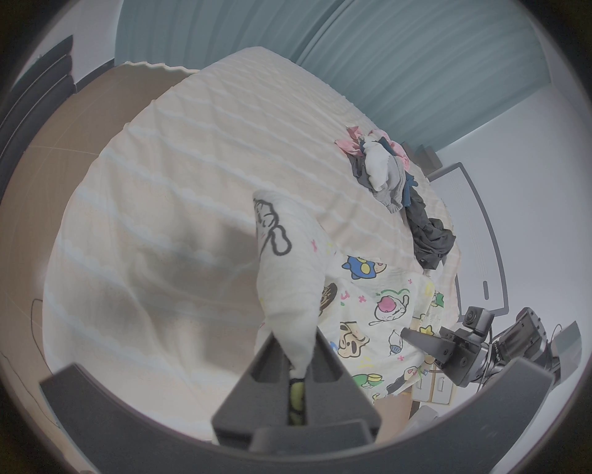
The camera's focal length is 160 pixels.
**Question:** At what distance from the camera does the spot at 376,330 appear?
(a) 13.2 cm
(b) 7.1 cm
**Answer:** a

**Question:** The spot at 425,165 and the spot at 409,285: which is further from the camera?
(a) the spot at 425,165
(b) the spot at 409,285
**Answer:** a

**Question:** What distance is the spot at 166,324 from the camera at?
(a) 27.5 cm
(b) 6.4 cm
(c) 13.2 cm
**Answer:** c

